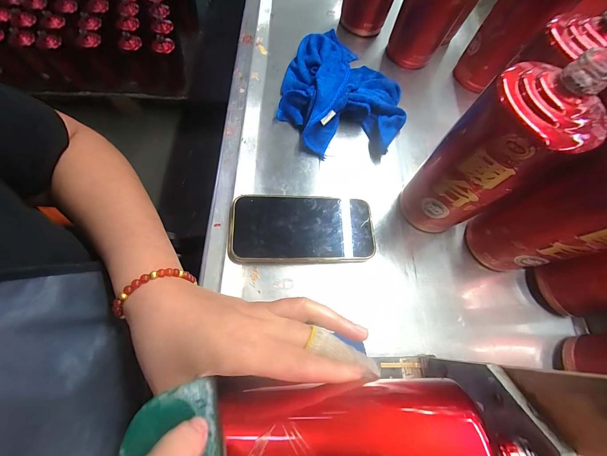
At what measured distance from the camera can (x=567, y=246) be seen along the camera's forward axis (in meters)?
0.23

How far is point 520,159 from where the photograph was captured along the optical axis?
0.19 m

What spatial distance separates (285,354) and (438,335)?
198 millimetres

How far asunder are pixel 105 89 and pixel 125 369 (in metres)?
1.19

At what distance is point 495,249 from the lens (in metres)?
0.29

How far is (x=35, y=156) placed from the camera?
232 millimetres

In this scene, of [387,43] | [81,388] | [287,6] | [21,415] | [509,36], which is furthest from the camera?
[287,6]

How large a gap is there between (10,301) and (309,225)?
237 mm

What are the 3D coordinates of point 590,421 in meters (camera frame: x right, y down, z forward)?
(0.148, 0.100, 0.141)

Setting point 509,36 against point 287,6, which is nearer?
point 509,36

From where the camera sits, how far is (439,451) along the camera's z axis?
15.3 cm

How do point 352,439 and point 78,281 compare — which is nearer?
point 352,439

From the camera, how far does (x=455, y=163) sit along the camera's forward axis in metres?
0.24

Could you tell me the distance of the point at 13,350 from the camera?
15.4cm

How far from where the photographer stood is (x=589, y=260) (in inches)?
10.61

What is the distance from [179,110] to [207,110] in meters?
0.11

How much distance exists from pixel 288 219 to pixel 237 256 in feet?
0.23

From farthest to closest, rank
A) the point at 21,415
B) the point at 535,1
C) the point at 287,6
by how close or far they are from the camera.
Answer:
the point at 287,6 > the point at 535,1 > the point at 21,415

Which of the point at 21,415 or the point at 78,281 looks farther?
the point at 78,281

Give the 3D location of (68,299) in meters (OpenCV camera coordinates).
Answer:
(-0.159, 0.048, 0.184)

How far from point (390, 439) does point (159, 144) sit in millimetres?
1283

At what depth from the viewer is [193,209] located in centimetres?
103.3

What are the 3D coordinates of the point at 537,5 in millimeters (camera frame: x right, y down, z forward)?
(277, -264, 324)
